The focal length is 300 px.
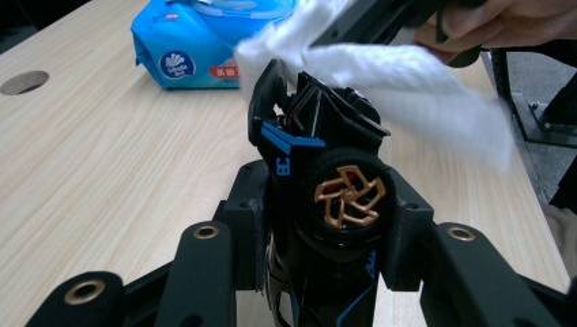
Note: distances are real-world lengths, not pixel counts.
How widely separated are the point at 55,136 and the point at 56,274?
0.492ft

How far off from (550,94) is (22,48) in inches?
69.06

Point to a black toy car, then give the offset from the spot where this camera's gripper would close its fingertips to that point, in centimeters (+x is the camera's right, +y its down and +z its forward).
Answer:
[320, 169], offset (-0.2, -0.5, -3.8)

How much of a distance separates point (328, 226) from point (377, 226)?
13mm

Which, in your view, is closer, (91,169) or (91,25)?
(91,169)

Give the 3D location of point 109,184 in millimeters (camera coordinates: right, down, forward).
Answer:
(-145, 18, 239)

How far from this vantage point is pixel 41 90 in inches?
13.09

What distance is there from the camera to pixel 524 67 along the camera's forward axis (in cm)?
141.7

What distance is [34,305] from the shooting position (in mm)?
179

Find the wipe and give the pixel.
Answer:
(410, 89)

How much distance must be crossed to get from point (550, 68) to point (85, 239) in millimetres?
1913

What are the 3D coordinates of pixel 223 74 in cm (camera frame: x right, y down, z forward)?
(-6.4, -8.9, 29.6)

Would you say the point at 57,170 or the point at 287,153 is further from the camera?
the point at 57,170

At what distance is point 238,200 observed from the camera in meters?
0.077

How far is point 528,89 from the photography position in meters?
1.307

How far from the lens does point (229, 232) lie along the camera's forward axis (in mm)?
70

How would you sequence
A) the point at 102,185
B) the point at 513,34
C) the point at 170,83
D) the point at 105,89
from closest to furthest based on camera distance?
the point at 513,34 < the point at 102,185 < the point at 170,83 < the point at 105,89

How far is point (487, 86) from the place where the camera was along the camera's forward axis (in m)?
0.309

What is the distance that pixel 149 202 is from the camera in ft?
0.744
